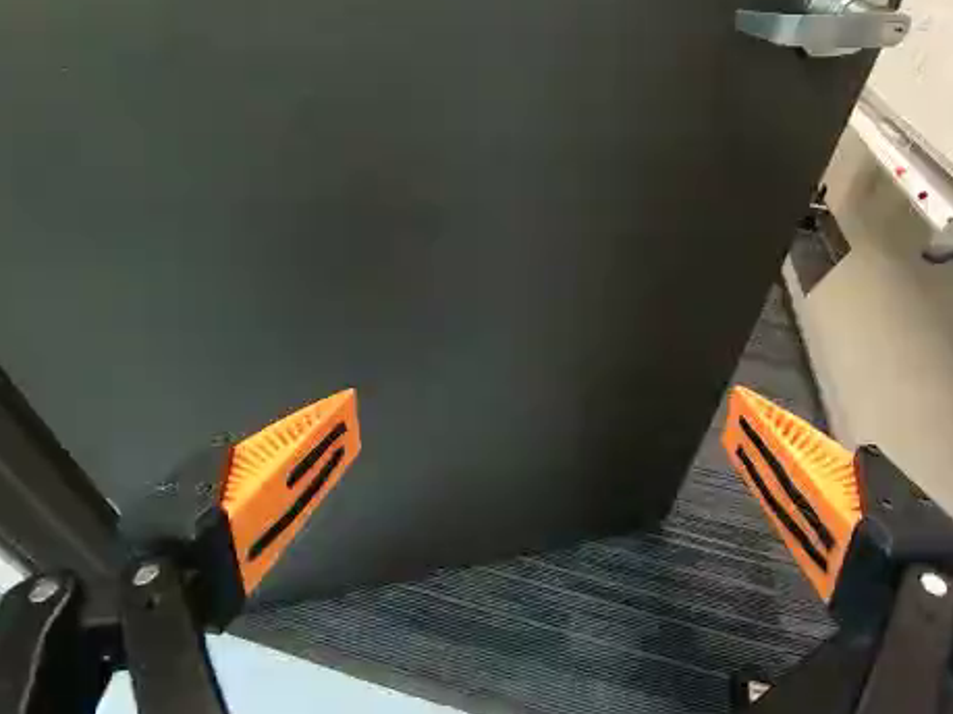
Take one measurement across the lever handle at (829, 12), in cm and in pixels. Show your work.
True size ~ 15.3 cm
Endpoints: (740, 30), (887, 1)
Size in the image = sqrt((887 - 740)**2 + (30 - 1)**2) = 150 px
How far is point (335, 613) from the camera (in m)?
0.936
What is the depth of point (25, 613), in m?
0.091
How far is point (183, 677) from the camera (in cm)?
8.4
